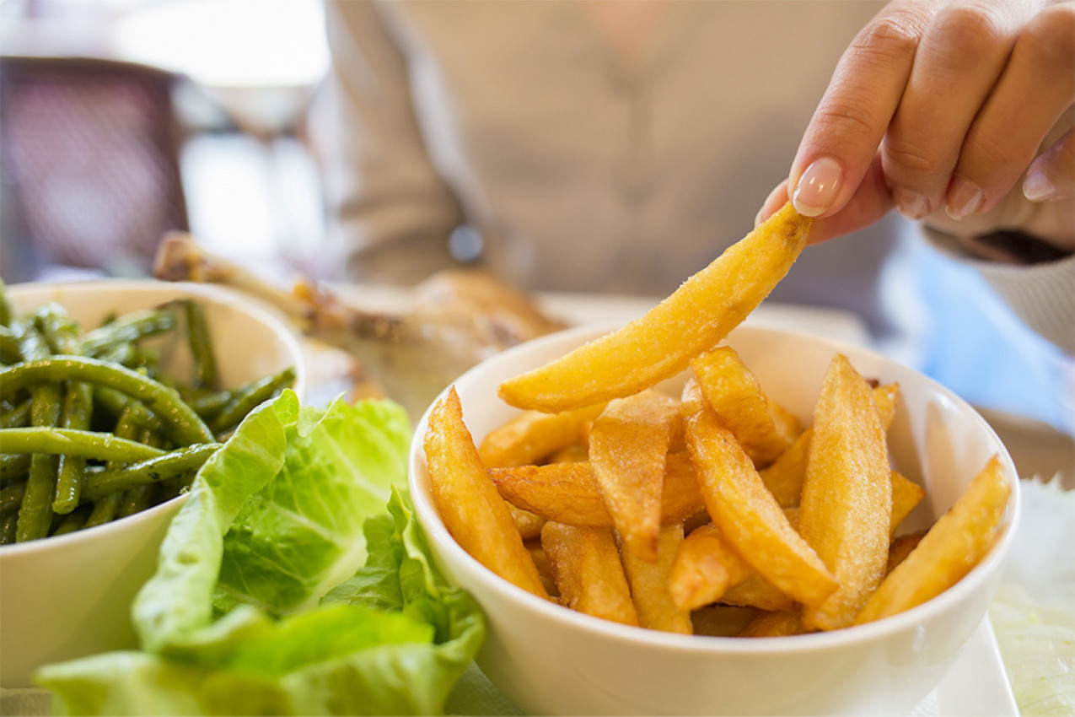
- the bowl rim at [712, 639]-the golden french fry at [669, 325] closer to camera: the bowl rim
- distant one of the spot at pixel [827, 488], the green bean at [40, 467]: the green bean at [40, 467]
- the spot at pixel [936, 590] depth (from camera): 180mm
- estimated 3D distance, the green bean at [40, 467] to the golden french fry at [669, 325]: 160mm
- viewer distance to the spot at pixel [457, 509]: 199mm
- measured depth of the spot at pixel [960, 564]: 181mm
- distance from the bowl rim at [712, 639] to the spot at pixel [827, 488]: 50mm
